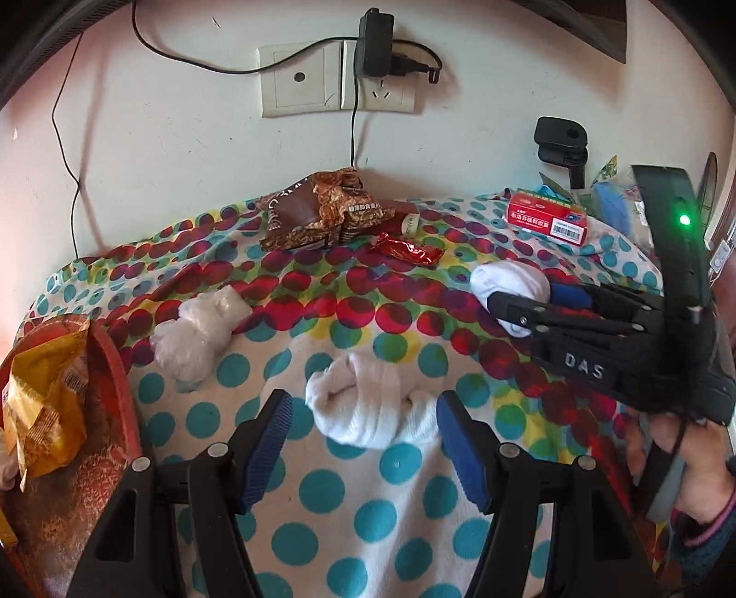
how far away is the spot at pixel (161, 178) from the camera in this shot
Answer in a sentence.
Relative to the camera, the spot at pixel (161, 178) sits at a depth of 23.4 cm.
the depth at the spot at pixel (422, 111)? Answer in a sentence.
By my estimate, the spot at pixel (422, 111) is 26.3 cm from the camera.
I need to know which is nearer the camera, the spot at pixel (440, 105) or the spot at pixel (549, 520). Answer in a sentence.
Of the spot at pixel (440, 105) and the spot at pixel (549, 520), the one in front from the camera's view is the spot at pixel (549, 520).
